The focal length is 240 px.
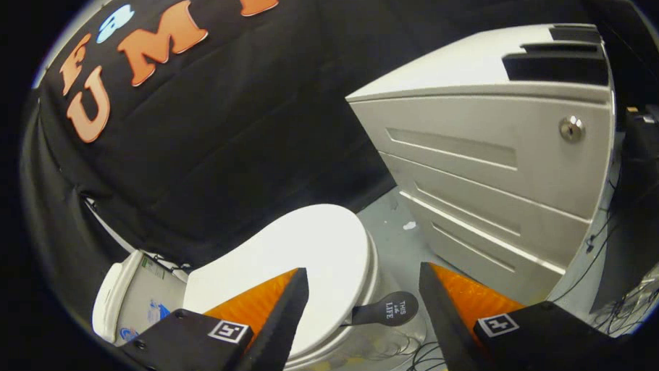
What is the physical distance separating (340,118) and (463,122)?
79.2 cm

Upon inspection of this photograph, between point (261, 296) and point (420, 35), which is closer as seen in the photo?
point (261, 296)

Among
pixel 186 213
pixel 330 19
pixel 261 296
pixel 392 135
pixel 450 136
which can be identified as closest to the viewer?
pixel 261 296

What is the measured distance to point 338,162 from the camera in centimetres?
100.0

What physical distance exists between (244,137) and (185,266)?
94.5 cm

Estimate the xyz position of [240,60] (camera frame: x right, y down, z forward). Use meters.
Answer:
(-0.353, -0.523, 0.727)

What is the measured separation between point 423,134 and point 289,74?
0.74 m

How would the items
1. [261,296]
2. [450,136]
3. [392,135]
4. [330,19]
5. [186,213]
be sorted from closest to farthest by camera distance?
[261,296] < [450,136] < [392,135] < [330,19] < [186,213]

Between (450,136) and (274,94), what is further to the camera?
(274,94)

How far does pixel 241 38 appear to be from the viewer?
2.266 feet

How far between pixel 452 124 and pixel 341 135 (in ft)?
2.57

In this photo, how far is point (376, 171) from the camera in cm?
107.3

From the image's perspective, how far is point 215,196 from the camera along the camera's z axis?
2.927 feet

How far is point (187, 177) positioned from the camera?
829mm

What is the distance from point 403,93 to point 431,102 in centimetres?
3.9

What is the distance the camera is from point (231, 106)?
787 millimetres

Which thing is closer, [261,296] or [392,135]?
[261,296]

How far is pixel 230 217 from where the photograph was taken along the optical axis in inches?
37.41

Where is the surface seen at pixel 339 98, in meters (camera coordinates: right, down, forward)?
(0.032, -0.398, 0.897)

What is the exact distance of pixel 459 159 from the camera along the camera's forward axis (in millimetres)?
224

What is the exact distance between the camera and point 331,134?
0.94m

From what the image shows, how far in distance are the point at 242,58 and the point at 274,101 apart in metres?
0.24

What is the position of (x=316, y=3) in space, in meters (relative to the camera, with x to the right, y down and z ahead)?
(-0.094, -0.851, 0.700)
